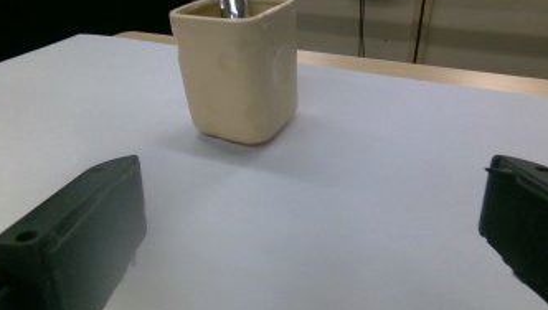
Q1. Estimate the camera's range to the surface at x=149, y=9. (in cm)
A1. Approximately 123 cm.

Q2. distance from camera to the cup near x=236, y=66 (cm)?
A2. 26 cm, roughly.

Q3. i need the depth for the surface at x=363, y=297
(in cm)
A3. About 19 cm from the camera.

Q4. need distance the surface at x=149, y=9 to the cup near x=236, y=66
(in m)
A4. About 1.14 m, straight-line.

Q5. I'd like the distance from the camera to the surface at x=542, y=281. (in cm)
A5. 7 cm.

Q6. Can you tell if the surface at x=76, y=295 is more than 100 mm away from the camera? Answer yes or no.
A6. No.

